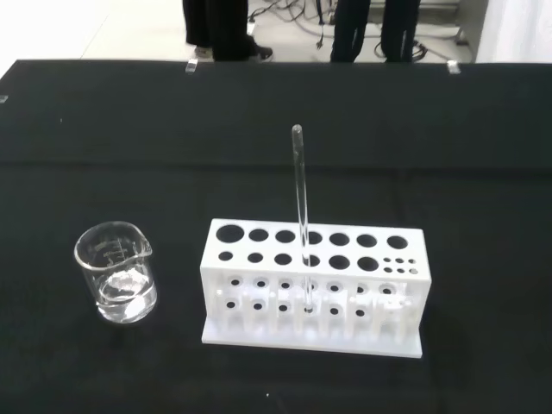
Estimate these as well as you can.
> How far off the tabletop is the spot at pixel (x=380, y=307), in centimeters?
roughly 5.3 centimeters
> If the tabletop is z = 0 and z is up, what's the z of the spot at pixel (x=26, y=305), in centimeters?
roughly 0.0 centimeters
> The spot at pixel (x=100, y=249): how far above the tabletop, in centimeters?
roughly 7.5 centimeters
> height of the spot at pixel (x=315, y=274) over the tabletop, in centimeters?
roughly 8.6 centimeters
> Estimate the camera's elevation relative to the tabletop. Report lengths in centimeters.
roughly 48.4 centimeters
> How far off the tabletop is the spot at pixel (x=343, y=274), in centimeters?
roughly 8.9 centimeters
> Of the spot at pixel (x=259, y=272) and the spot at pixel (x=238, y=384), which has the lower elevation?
the spot at pixel (x=238, y=384)
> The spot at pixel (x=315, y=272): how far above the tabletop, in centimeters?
roughly 8.9 centimeters
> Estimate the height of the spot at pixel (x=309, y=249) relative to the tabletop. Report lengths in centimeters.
roughly 8.8 centimeters
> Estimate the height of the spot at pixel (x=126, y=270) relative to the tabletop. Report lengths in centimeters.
roughly 7.9 centimeters
